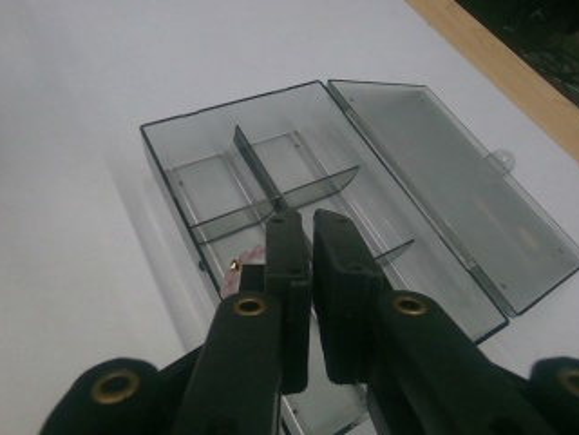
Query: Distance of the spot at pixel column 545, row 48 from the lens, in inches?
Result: 71.1 in
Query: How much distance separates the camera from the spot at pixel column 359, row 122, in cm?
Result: 25.3 cm
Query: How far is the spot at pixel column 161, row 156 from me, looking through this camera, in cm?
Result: 24.2 cm
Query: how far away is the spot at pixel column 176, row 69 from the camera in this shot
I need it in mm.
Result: 312 mm
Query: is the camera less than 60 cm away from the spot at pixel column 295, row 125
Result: yes
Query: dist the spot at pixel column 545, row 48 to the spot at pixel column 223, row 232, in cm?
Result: 210.0 cm
